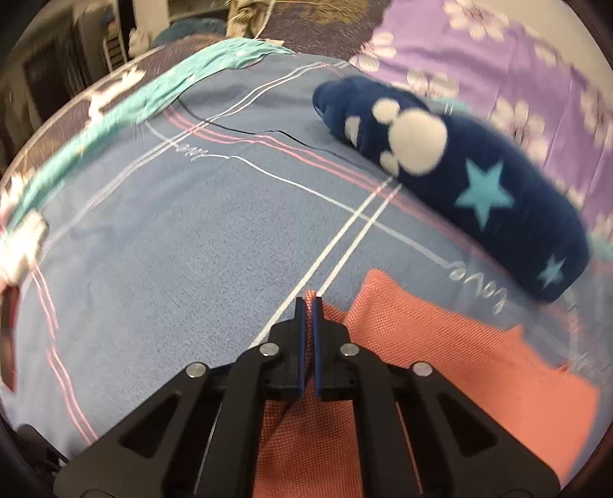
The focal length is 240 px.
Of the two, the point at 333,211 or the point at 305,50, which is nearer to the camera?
the point at 333,211

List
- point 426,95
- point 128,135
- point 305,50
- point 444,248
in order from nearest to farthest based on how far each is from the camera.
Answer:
point 444,248, point 128,135, point 426,95, point 305,50

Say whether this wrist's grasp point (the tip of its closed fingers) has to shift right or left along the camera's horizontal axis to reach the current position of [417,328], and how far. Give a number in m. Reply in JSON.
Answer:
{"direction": "right", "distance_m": 0.069}

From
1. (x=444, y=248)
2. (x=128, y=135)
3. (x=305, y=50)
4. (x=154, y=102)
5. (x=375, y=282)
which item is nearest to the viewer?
(x=375, y=282)

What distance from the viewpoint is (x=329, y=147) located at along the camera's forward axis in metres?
0.26

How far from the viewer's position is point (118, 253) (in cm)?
16.4

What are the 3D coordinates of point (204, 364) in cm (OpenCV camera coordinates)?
(-3.5, 4.1, 6.6)

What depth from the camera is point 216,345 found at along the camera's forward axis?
0.415ft

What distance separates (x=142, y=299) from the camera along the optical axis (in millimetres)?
140

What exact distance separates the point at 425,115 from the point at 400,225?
11.0 centimetres

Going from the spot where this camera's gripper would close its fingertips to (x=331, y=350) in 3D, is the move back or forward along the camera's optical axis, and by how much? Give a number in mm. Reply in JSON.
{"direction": "back", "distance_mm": 47}

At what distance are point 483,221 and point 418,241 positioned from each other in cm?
6.5

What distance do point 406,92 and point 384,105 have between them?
4.8 cm

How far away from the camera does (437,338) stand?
125mm

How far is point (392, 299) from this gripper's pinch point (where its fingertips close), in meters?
0.06

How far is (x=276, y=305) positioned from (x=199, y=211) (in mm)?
109

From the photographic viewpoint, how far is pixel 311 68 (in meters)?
0.42

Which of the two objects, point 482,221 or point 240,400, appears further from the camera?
point 482,221

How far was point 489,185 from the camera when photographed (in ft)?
0.48

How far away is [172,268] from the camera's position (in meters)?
0.16

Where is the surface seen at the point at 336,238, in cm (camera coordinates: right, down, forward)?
(2.2, -0.3, 17.4)

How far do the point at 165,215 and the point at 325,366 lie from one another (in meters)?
0.19

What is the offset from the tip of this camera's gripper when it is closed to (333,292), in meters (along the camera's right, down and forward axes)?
(0.016, -0.005, 0.021)

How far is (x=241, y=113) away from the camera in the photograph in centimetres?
34.7

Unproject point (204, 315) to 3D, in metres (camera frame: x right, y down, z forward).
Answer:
(-0.067, 0.047, 0.137)

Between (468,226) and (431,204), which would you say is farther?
(431,204)

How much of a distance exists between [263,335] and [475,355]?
0.14 m
